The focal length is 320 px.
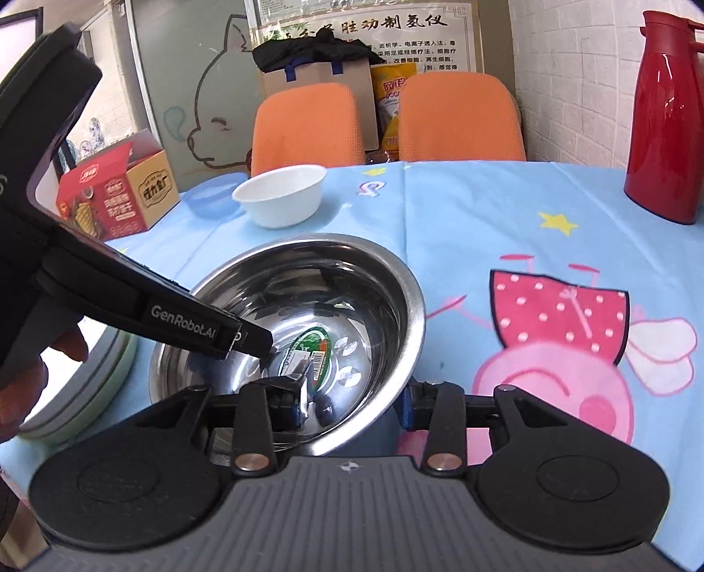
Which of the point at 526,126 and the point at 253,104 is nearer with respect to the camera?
the point at 526,126

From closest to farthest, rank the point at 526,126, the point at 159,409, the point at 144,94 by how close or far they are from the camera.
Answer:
the point at 159,409
the point at 526,126
the point at 144,94

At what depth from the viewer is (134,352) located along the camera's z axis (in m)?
0.220

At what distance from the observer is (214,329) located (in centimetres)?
12.6

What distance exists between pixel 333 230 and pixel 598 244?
0.281m

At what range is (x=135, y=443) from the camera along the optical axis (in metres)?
0.053

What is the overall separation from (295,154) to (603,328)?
92.2 cm

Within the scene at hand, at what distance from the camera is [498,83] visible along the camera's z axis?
2.518 feet

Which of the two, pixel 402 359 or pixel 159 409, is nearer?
pixel 159 409

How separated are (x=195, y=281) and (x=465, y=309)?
0.837ft

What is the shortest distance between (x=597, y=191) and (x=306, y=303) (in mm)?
437

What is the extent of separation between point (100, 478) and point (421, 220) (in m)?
0.338

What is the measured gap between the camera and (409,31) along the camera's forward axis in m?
1.013

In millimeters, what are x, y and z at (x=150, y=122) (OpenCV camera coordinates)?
(-1122, -919, 1412)

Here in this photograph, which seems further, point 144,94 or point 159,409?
point 144,94

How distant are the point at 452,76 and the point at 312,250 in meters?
0.908

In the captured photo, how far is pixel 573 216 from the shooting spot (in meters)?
0.308

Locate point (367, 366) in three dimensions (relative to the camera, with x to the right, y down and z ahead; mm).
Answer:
(8, 39, 156)

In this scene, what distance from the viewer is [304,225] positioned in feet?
1.207

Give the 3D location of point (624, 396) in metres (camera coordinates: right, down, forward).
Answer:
(0.163, 0.066, 0.137)

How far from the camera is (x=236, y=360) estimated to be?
0.172 meters

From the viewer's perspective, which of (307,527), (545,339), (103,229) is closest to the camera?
(307,527)

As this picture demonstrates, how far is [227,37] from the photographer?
1119 millimetres
